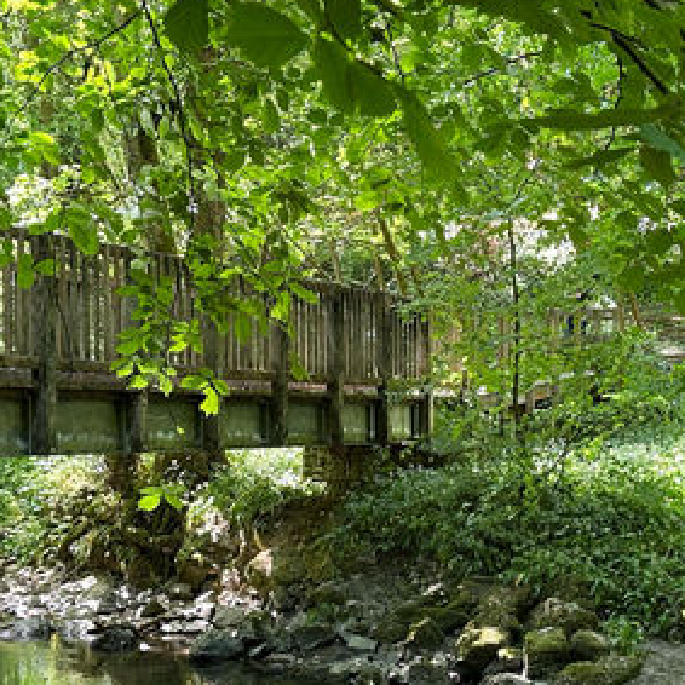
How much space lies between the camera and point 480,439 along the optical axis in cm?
1470

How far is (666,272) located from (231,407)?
12322mm

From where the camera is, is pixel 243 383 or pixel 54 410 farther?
pixel 243 383

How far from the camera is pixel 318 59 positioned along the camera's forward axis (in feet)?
4.05

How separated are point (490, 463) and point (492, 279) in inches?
102

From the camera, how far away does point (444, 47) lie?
26.7ft

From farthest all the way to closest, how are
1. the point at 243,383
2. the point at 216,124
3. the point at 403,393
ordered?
the point at 403,393, the point at 243,383, the point at 216,124

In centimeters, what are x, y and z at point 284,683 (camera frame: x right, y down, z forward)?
(-65, 385, 1272)

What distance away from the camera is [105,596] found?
1763 cm

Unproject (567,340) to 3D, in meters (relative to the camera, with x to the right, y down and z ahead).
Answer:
(2.79, -0.02, 14.12)

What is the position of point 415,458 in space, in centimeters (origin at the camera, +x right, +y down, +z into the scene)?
(114, 183, 1785)

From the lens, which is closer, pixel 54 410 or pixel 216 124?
pixel 216 124

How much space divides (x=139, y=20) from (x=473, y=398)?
11.1 metres

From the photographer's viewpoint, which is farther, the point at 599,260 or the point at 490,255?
the point at 490,255

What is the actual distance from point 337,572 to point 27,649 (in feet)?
13.8

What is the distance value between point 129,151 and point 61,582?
7.15 m

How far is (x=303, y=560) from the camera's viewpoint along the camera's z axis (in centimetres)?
1617

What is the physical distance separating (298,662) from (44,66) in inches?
399

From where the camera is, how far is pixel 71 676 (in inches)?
514

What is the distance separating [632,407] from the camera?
13775 millimetres

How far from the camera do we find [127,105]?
4771 mm

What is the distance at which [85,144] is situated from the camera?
4.33 meters

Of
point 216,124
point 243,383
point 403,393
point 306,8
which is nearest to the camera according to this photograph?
point 306,8
